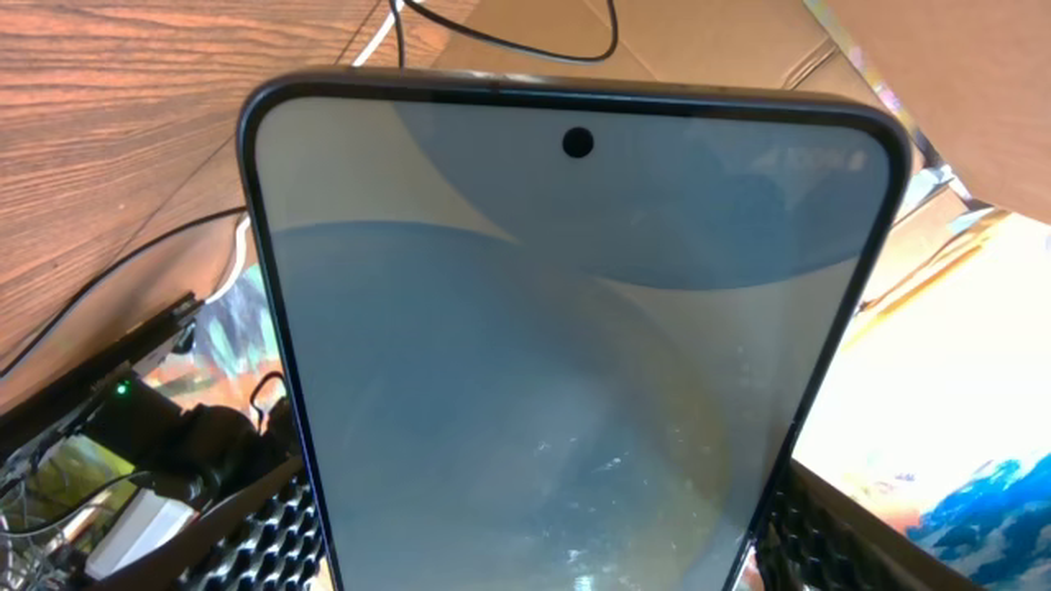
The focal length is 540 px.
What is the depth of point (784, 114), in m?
0.060
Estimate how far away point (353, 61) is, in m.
0.509
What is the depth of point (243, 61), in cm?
33.2
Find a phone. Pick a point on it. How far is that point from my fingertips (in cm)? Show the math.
Where the fingertips would meet: at (521, 485), depth: about 9.5 cm
Phone: at (567, 253), depth: about 6.9 cm
Ahead = object depth - fingertip depth = 6.9 - 9.5 = -2.6 cm
Right of the fingertips: about 0.6 cm
Down from the fingertips: about -3.9 cm
Total distance = sqrt(ahead^2 + right^2 + down^2) = sqrt((-2.6)^2 + 0.6^2 + (-3.9)^2) = 4.7 cm
